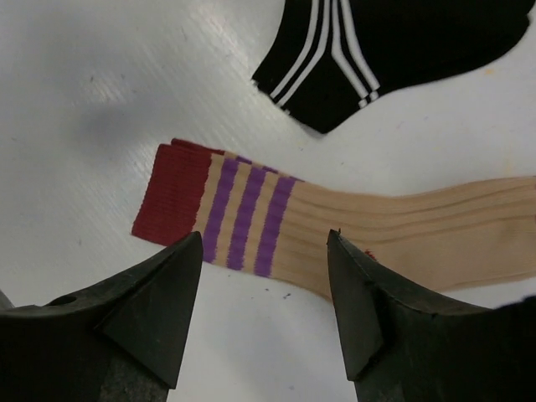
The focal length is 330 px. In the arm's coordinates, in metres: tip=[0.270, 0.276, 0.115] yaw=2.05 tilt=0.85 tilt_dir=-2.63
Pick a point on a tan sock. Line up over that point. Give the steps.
Tan sock: at (263, 221)
Where the gripper would land: (274, 221)
Error right in the image ≈ -0.008 m
Error up in the image ≈ 0.000 m
Image right, in the arm's axes = (cos(yaw), sin(yaw)) = (cos(2.05), sin(2.05)) = (-0.461, 0.887)
Image up, in the arm's axes = (-sin(yaw), cos(yaw)) = (-0.887, -0.461)
Move = error right · image right + error up · image up = -0.008 · (-0.461, 0.887) + 0.000 · (-0.887, -0.461) = (0.004, -0.007) m
Target = tip + move = (0.270, 0.276) + (0.004, -0.007) = (0.274, 0.269) m
Distance to move = √(0.004² + (-0.007)²) = 0.008 m
Already lined up (within 0.02 m)? 0.008 < 0.02, so yes
